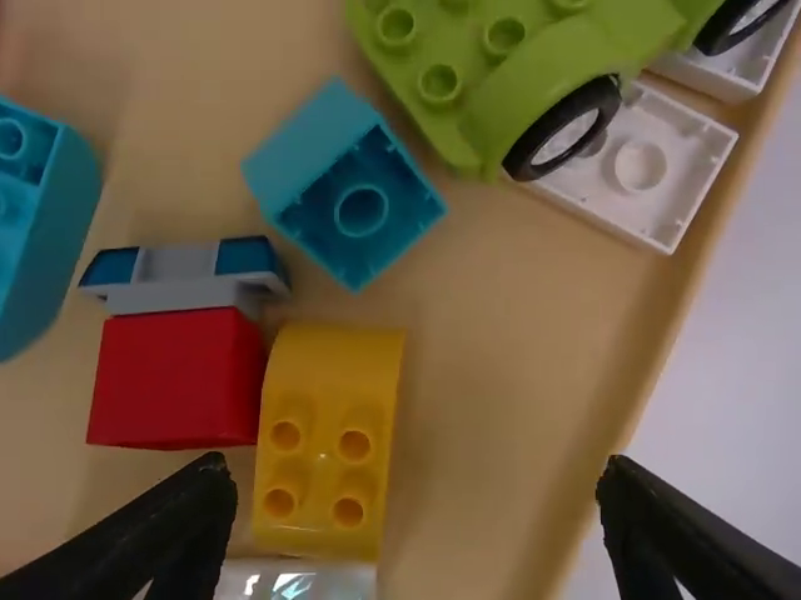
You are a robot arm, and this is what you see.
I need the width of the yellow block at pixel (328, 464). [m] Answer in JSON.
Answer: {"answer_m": 0.031}
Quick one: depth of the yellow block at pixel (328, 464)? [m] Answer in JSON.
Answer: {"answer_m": 0.115}
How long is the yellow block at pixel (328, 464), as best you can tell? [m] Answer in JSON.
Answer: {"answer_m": 0.057}
